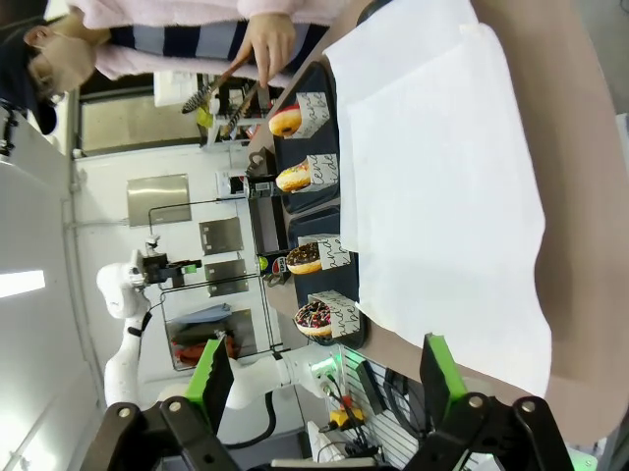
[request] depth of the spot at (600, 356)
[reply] It's roughly 22.5 centimeters from the lens.
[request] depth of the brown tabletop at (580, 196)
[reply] It's roughly 23.4 centimeters from the lens.
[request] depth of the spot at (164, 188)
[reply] It's roughly 304.2 centimeters from the lens.
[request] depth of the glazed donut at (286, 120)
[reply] It's roughly 60.9 centimeters from the lens.
